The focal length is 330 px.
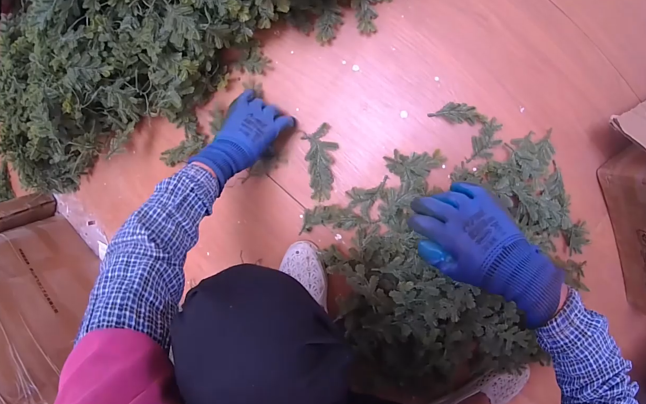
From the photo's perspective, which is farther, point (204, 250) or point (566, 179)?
point (204, 250)

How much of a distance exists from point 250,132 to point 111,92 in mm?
304

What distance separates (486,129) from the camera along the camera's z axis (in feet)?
1.50

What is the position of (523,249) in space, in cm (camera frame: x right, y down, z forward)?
(19.1, 4.3, 26.3)

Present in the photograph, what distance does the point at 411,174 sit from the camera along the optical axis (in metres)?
0.48

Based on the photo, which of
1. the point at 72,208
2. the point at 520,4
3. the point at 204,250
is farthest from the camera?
the point at 72,208

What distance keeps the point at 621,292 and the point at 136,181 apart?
3.591 feet

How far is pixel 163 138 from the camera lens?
0.63 meters

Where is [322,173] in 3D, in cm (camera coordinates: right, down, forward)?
(-0.1, -4.7, 53.6)

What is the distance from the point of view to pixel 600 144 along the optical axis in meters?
0.41

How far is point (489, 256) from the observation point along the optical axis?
0.27 m

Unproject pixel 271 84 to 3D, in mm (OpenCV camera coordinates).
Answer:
(-93, -212, 552)

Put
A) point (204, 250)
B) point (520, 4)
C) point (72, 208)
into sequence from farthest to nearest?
1. point (72, 208)
2. point (204, 250)
3. point (520, 4)

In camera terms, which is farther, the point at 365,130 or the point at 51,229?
the point at 51,229

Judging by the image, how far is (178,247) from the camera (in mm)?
343

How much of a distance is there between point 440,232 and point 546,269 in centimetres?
11.8

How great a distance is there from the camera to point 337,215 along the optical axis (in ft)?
1.76

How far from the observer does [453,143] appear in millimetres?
490

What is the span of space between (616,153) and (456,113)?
1.059ft

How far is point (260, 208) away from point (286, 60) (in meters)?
0.27

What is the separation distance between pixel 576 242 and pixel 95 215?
3.640 feet

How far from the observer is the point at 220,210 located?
0.62 metres

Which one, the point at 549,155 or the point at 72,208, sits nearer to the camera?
the point at 549,155
